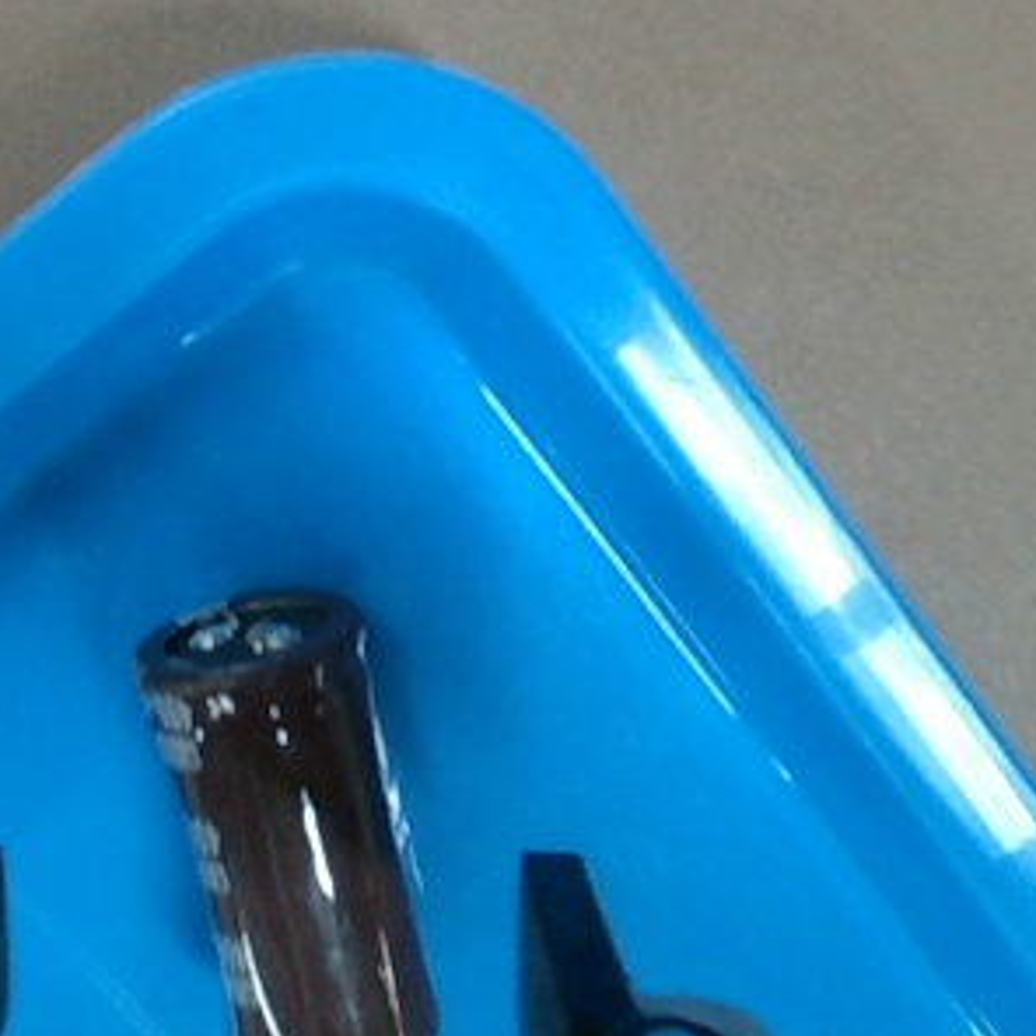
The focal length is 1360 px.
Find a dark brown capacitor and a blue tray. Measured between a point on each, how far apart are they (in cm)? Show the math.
Dark brown capacitor: at (292, 841), depth ~ 16.2 cm
Blue tray: at (369, 120), depth ~ 14.3 cm
Gap in the image plane ~ 8.2 cm
Depth gap = 16.2 - 14.3 = 1.9 cm
Distance = sqrt(gap in the image plane**2 + depth gap**2) = sqrt(8.2**2 + 1.9**2) = 8.4 cm
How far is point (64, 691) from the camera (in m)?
0.186
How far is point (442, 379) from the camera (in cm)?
17.8
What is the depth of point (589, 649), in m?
0.187
